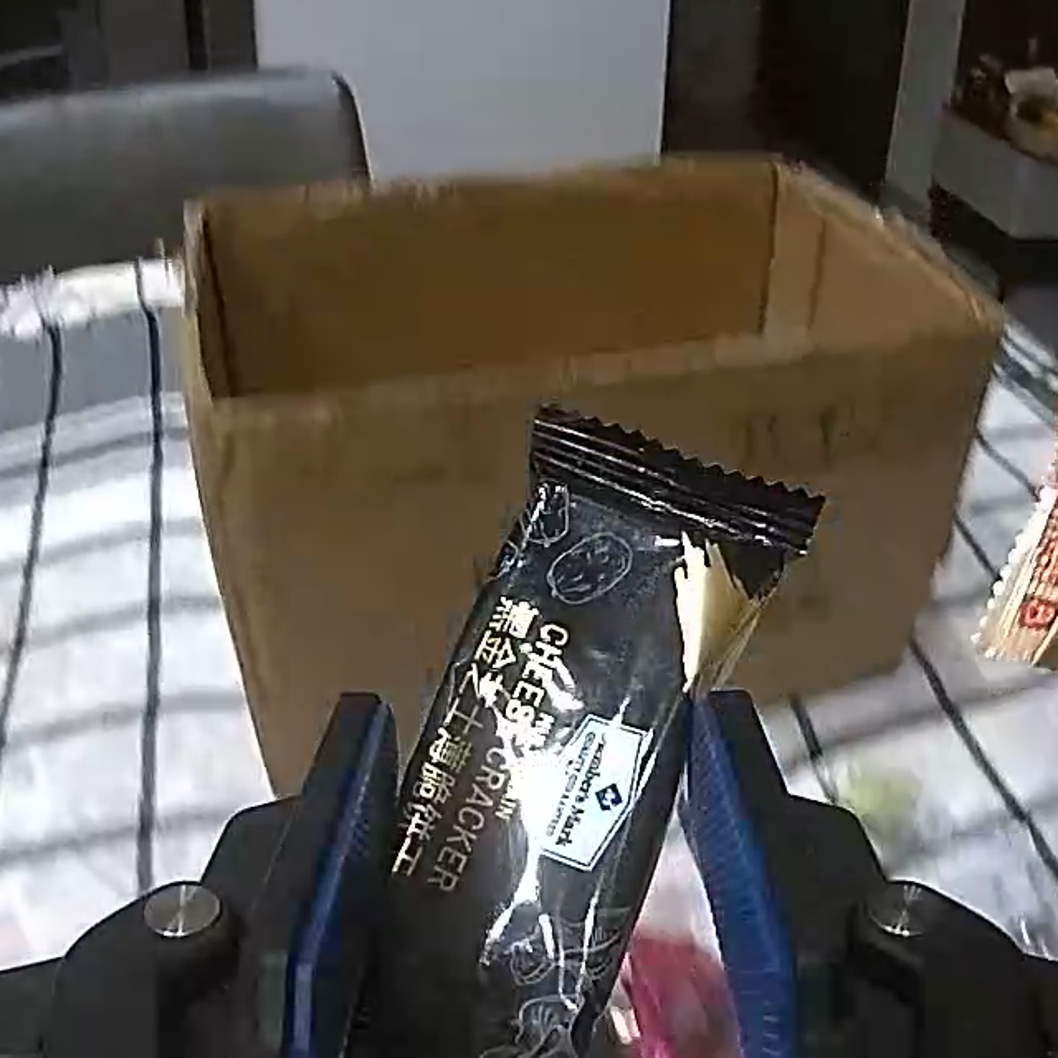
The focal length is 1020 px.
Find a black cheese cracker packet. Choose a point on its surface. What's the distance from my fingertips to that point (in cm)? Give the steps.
Where the fingertips would meet: at (538, 728), depth ≈ 13.1 cm
Black cheese cracker packet: at (638, 566), depth ≈ 13.0 cm
Ahead = object depth - fingertip depth = 13.0 - 13.1 = -0.1 cm
Right of the fingertips ≈ 1.3 cm
Down from the fingertips ≈ -2.2 cm
Straight-line distance = √(ahead² + right² + down²) = √((-0.1)² + 1.3² + (-2.2)²) = 2.6 cm
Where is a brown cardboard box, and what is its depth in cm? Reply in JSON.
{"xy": [372, 343], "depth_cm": 38.0}
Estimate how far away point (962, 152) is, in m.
2.313
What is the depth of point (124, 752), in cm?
32.6
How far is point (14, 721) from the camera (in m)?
0.332
